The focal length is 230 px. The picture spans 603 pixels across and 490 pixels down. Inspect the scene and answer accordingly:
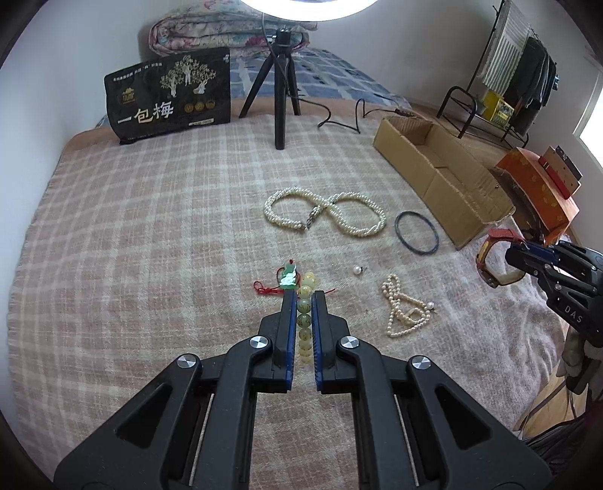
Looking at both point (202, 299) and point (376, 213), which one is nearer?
point (202, 299)

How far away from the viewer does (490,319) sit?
227 millimetres

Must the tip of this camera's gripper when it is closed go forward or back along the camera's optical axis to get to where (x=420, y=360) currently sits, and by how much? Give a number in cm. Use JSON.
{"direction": "back", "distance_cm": 7.1}

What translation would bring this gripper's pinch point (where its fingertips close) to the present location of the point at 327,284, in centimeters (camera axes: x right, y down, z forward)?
(2.5, 1.1, 9.9)

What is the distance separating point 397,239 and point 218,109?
365mm

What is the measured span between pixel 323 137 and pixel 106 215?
37.3 centimetres

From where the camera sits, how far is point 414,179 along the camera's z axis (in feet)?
1.086

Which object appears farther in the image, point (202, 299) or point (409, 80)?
point (409, 80)

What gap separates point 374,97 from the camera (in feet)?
2.084

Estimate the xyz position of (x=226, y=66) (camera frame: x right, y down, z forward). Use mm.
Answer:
(-128, -291, 301)

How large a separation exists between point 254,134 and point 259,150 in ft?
0.175

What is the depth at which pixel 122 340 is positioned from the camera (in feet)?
0.518

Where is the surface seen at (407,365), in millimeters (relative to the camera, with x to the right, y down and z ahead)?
(34, 40, 60)

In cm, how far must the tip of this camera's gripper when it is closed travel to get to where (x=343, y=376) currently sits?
7.1

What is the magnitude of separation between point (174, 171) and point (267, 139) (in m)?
0.162

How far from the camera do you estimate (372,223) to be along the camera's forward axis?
28.7 centimetres

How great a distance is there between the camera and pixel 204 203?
265 mm

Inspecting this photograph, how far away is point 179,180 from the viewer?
0.925 ft

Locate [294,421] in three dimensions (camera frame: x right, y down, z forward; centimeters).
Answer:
(-0.6, 15.5, 15.2)

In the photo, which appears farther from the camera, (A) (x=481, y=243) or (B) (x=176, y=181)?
(A) (x=481, y=243)

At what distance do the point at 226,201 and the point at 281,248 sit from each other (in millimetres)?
94

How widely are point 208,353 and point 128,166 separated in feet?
1.036

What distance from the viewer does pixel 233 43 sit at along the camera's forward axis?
716 mm

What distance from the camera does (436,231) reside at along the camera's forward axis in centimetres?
29.8

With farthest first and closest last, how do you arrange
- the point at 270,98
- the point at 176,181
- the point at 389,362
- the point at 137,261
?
1. the point at 270,98
2. the point at 176,181
3. the point at 137,261
4. the point at 389,362

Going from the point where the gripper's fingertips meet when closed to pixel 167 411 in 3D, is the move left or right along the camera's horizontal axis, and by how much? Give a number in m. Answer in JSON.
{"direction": "left", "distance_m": 0.034}

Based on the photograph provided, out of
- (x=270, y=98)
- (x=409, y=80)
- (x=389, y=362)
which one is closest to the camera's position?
(x=389, y=362)
